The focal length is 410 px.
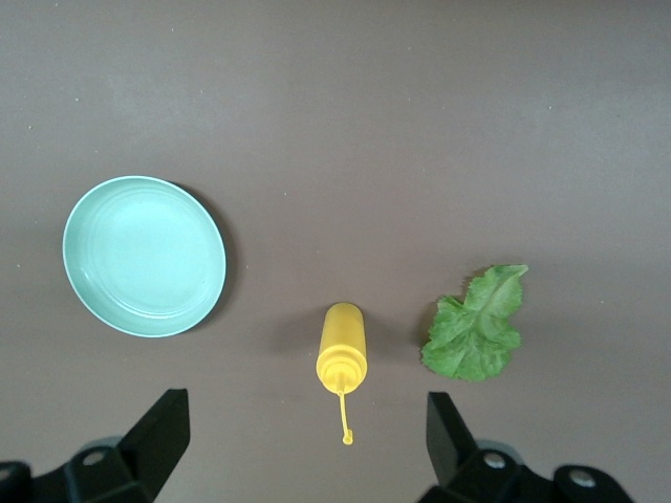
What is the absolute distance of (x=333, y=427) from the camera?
54.7 centimetres

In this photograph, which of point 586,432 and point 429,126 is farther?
point 586,432

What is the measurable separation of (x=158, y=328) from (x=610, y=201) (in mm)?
565

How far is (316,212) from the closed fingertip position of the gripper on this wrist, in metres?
0.341

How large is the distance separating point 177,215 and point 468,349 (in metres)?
0.392

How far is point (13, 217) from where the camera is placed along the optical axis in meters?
0.505

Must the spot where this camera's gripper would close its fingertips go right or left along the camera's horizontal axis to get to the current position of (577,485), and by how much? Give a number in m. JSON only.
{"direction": "right", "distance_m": 0.066}

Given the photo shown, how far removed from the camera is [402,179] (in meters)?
0.475

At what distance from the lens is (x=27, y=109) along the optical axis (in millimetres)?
477

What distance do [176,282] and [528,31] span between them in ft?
1.637

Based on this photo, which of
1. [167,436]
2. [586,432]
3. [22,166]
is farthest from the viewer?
[586,432]

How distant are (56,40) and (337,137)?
33.9cm

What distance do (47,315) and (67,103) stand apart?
0.274 meters

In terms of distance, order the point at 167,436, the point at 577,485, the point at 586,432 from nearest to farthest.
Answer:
the point at 577,485 → the point at 167,436 → the point at 586,432

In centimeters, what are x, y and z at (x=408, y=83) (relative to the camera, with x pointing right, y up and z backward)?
(7.9, 19.0, -45.2)

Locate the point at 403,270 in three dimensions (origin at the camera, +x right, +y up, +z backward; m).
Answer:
(0.080, -0.022, -0.498)

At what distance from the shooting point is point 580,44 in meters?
0.437

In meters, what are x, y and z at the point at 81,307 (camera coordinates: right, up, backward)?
(-0.336, -0.071, -0.526)

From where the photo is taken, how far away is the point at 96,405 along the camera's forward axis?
1.821 ft

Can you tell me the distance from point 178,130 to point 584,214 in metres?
0.487

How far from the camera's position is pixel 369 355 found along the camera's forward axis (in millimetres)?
524

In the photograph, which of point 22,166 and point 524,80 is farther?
point 22,166

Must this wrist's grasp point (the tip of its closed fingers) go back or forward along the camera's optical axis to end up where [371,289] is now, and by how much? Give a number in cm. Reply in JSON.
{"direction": "forward", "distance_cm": 34.0}

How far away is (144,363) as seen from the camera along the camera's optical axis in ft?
1.766

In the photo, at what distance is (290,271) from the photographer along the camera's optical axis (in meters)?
0.503

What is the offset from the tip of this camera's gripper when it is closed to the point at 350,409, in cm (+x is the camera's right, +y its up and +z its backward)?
(2.8, -14.9, -37.6)
